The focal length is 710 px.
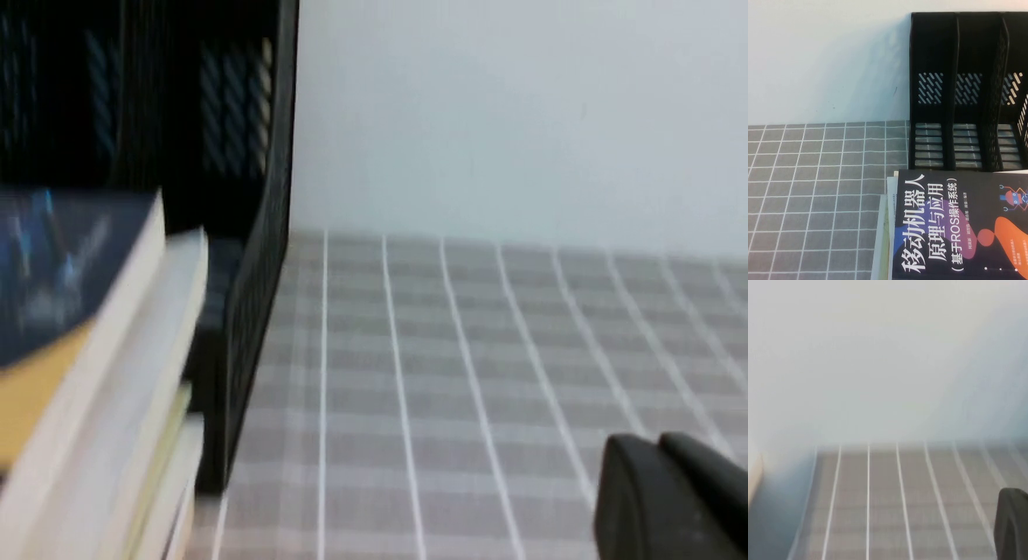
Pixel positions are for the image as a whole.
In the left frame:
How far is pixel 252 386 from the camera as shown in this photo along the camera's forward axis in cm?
43.4

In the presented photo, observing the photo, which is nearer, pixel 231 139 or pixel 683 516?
pixel 683 516

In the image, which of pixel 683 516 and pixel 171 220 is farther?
pixel 171 220

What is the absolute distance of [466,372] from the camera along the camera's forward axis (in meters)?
0.476

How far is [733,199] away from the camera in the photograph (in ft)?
2.096

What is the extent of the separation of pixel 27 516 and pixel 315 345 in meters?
0.308

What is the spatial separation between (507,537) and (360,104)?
348mm

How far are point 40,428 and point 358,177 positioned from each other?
1.455 feet

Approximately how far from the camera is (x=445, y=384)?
1.519ft

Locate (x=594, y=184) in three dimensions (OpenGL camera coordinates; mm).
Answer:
(193, 97, -617)

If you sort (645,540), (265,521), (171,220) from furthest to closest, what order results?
1. (171,220)
2. (265,521)
3. (645,540)

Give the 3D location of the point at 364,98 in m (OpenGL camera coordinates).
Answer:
(-0.005, 0.155, -0.560)

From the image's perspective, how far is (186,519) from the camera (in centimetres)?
32.1

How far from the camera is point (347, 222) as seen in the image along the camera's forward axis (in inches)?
24.14

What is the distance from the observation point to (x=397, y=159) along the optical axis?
589 millimetres

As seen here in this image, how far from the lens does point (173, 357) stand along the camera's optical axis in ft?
0.828

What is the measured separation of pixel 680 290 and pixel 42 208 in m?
0.523

